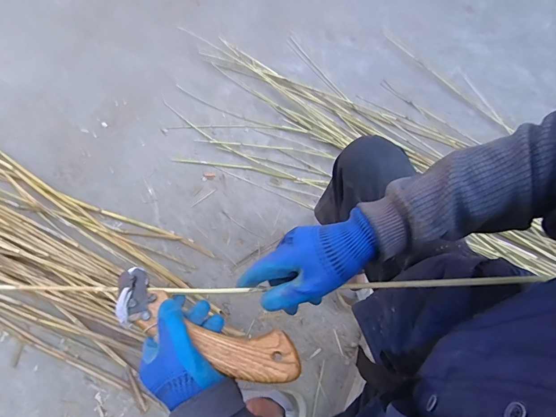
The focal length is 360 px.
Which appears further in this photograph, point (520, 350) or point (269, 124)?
point (269, 124)

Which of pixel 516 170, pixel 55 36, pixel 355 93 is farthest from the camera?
pixel 55 36

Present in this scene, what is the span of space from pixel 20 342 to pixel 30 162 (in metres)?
0.530

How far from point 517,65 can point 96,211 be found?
1.400m

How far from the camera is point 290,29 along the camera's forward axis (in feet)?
4.096

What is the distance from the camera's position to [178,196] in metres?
1.050

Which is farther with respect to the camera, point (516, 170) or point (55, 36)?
point (55, 36)

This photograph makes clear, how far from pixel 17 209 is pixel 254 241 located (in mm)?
702

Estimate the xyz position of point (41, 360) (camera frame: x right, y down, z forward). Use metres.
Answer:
(-0.601, 0.387, 0.904)

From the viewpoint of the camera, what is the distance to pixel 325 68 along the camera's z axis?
3.836 feet

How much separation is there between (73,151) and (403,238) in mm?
1108

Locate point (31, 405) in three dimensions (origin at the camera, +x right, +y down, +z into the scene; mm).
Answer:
(-607, 484, 874)

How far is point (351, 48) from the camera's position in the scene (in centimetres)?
121.7

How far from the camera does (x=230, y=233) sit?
1006 millimetres

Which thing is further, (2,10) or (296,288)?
(2,10)

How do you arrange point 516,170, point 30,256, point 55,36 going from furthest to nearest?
point 55,36, point 30,256, point 516,170

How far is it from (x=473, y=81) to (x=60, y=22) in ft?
4.789

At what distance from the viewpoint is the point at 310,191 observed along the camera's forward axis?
1023mm

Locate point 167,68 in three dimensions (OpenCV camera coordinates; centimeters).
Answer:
(-37.6, -47.8, 121.0)

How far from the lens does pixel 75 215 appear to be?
1012 millimetres

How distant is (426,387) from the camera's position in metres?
0.354

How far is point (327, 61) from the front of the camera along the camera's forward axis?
116.8cm

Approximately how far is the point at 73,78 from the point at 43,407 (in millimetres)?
1010
